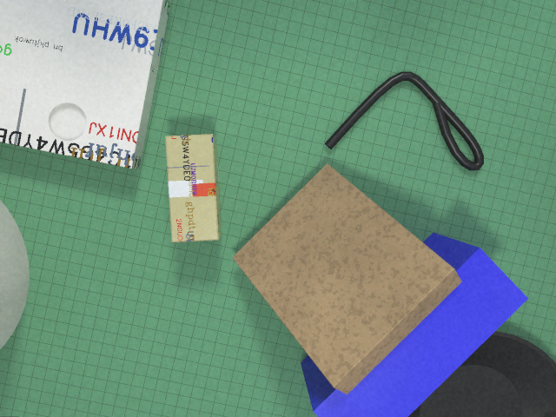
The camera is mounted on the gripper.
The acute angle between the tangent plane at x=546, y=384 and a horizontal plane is 33°.
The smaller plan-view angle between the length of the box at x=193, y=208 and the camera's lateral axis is 87°.
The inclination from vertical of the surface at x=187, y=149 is 90°.
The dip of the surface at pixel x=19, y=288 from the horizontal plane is 89°.
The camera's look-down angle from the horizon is 85°.
